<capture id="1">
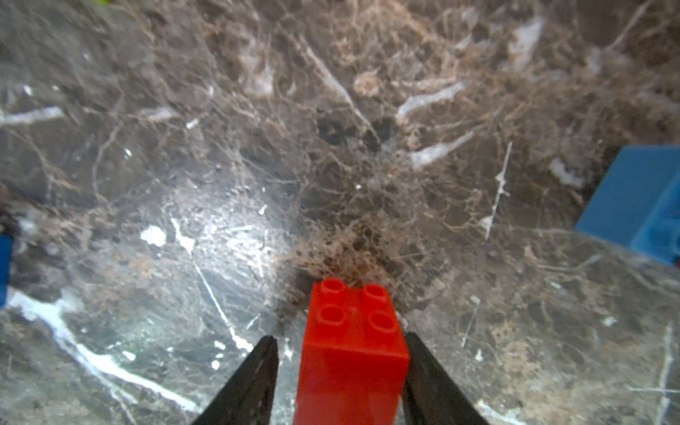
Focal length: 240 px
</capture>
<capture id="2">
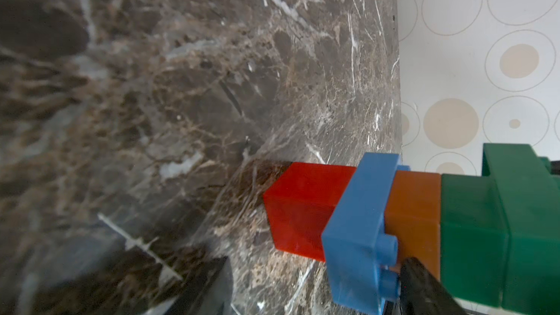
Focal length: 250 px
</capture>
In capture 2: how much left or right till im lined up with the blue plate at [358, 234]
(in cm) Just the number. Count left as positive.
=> -1.6
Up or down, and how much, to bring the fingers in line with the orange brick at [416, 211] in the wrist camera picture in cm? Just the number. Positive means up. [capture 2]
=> +1.9
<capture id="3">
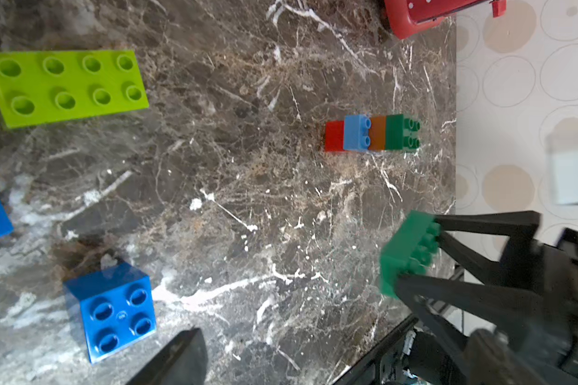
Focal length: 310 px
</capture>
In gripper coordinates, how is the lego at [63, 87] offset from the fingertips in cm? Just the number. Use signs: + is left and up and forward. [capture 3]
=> +13.7, +5.2, +9.7
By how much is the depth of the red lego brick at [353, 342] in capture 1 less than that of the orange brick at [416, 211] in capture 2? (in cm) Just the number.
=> 2.1
